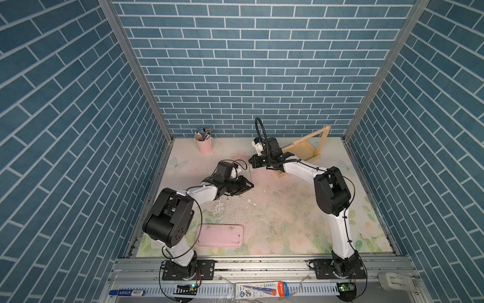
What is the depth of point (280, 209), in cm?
92.7
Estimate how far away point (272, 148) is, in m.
0.798
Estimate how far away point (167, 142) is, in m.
1.261
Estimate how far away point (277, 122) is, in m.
1.180
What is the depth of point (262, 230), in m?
0.859
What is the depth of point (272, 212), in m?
0.914
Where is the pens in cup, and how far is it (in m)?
(205, 134), 1.021 m
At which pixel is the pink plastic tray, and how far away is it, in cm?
(208, 235), 82.1 cm
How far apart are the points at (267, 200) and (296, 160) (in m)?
0.350
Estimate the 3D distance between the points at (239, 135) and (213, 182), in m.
0.604
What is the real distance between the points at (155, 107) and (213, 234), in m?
0.764
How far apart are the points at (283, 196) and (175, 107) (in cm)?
79.8
